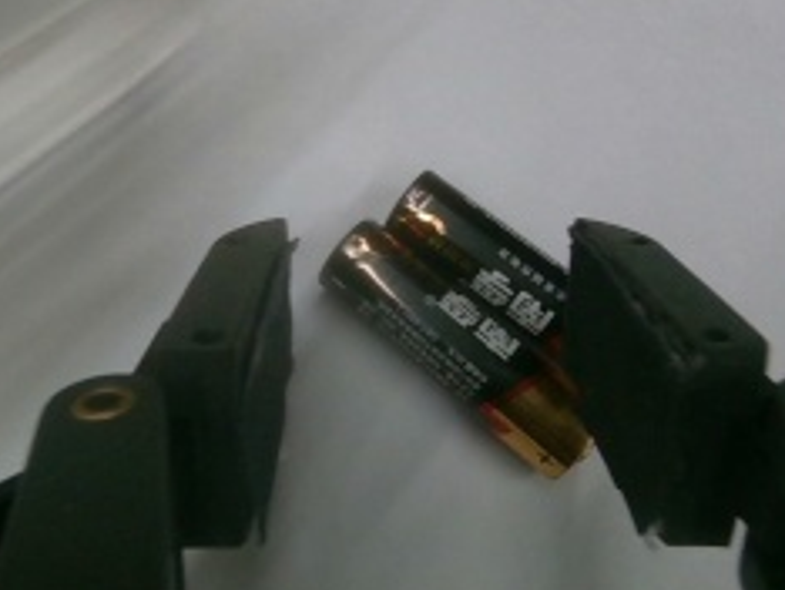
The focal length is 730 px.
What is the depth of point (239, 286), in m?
0.08
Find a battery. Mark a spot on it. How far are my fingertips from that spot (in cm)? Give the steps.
Where the fingertips would meet: pixel (420, 283), depth ≈ 11.4 cm
Battery: pixel (454, 336), depth ≈ 11.3 cm
Ahead = object depth - fingertip depth = 11.3 - 11.4 = -0.1 cm
Right of the fingertips ≈ 0.5 cm
Down from the fingertips ≈ 0.8 cm
Straight-line distance = √(ahead² + right² + down²) = √((-0.1)² + 0.5² + 0.8²) = 0.9 cm
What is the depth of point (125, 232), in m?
0.13
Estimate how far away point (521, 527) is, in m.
0.11
